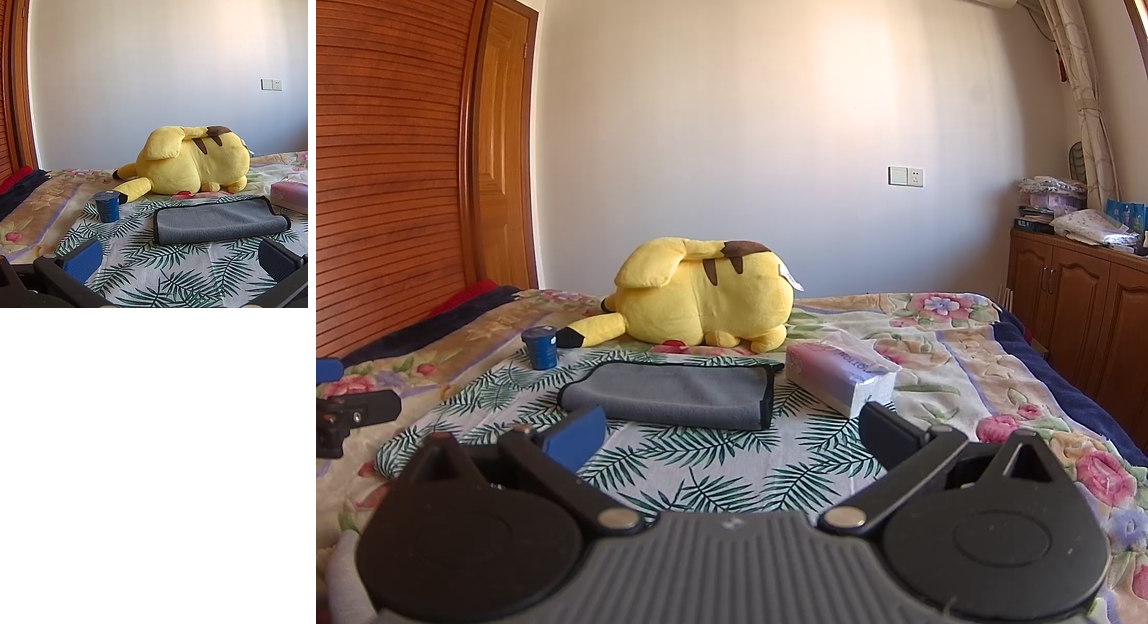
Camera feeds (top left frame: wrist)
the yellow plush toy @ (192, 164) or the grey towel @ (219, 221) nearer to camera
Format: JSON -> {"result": "grey towel"}
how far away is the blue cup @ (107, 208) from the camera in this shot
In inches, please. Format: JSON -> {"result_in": 21.8}
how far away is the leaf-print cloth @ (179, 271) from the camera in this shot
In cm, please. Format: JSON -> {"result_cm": 38.6}
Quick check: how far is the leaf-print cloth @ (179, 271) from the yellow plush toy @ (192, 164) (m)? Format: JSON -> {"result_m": 0.434}
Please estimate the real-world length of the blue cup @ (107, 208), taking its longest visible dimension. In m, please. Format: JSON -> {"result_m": 0.080}
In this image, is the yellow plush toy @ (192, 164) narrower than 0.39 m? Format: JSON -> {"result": true}
